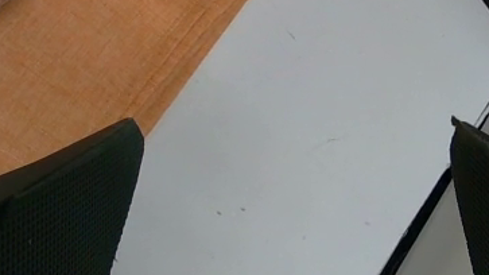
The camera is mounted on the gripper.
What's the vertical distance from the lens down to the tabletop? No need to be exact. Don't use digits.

Seventeen inches

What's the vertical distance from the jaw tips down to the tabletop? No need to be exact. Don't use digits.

Twelve inches

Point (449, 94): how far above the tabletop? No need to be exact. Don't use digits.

Zero inches

